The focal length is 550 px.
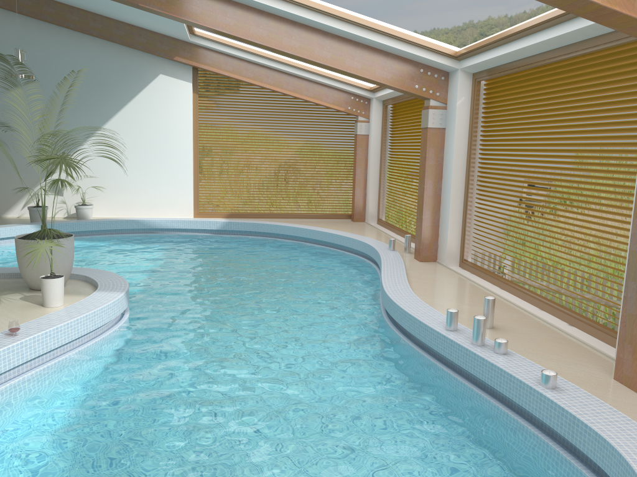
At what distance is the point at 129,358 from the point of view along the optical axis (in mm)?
5360

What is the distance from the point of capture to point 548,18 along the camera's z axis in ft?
19.0

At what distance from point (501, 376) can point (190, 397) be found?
8.42ft

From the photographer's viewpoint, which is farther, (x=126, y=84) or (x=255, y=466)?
(x=126, y=84)

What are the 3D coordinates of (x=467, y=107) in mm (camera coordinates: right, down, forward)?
(2283, -2007, 8454)

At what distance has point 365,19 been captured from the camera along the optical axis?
7918mm

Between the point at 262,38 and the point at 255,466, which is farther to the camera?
the point at 262,38

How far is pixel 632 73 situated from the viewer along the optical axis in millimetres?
5432

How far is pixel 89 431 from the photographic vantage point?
3970 millimetres

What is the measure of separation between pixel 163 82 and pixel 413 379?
10.5 meters

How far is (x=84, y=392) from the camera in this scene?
460 centimetres

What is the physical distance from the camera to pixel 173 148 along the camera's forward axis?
43.7 feet

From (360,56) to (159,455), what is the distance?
6603 mm

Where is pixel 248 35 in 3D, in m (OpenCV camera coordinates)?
(-1.03, -3.01, 8.14)

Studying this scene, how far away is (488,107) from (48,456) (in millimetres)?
7303

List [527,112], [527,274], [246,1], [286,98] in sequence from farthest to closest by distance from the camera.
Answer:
[527,274], [286,98], [246,1], [527,112]

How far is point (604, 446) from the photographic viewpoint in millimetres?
3433

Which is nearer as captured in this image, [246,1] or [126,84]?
[246,1]

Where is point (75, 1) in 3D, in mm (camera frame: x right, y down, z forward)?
(-5089, -4971, 11556)

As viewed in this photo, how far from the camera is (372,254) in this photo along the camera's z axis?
10.0 m

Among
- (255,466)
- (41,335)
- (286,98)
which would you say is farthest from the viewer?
(286,98)

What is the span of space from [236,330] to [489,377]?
287 centimetres

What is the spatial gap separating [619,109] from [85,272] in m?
6.67
